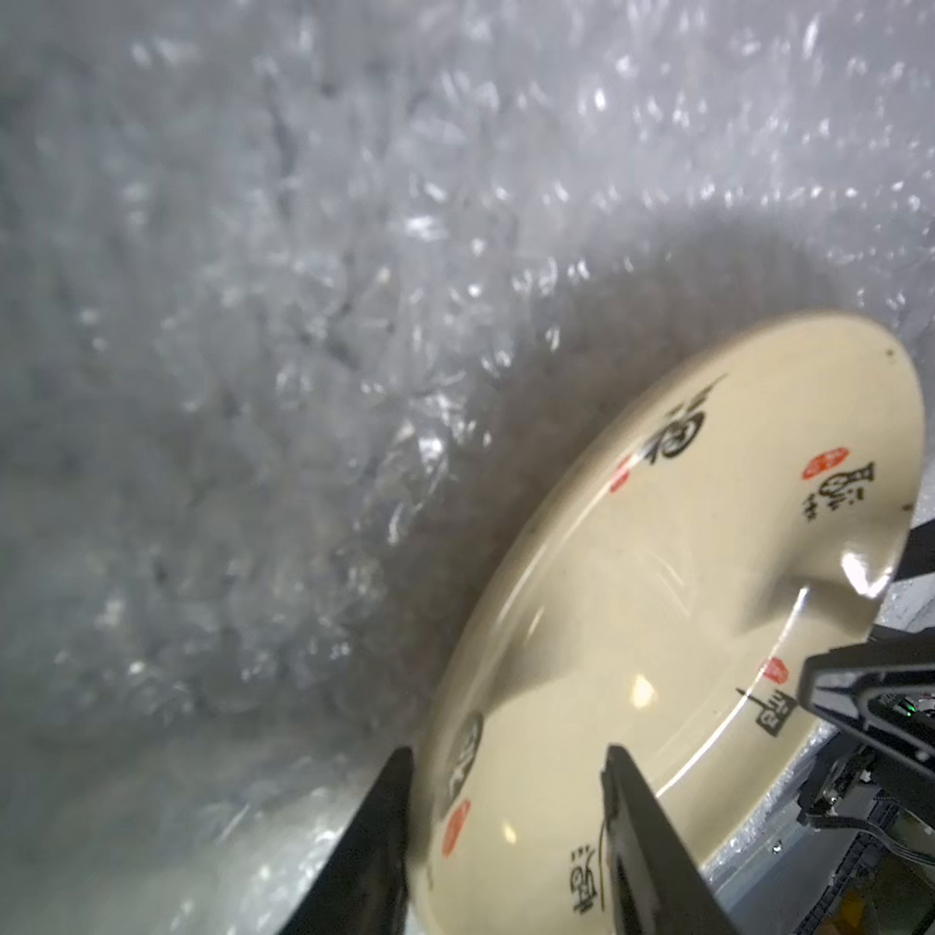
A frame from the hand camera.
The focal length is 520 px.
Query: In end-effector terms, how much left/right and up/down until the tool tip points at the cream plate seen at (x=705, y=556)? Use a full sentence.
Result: To aim the arm at the cream plate, jog it 4.8cm right and 1.7cm up.
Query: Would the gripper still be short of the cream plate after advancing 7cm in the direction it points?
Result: no
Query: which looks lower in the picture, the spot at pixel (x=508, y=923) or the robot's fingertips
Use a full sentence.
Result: In the picture, the spot at pixel (x=508, y=923) appears lower than the robot's fingertips.
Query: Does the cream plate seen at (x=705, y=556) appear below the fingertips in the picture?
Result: No.
